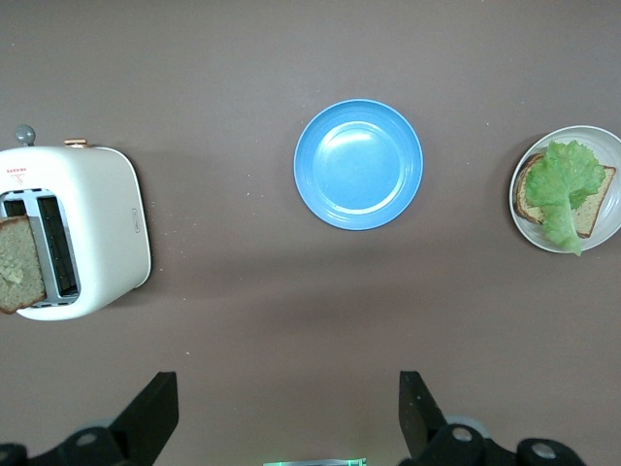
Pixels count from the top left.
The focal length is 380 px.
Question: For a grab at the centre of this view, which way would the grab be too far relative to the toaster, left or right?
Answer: right

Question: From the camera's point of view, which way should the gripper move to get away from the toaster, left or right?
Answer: right

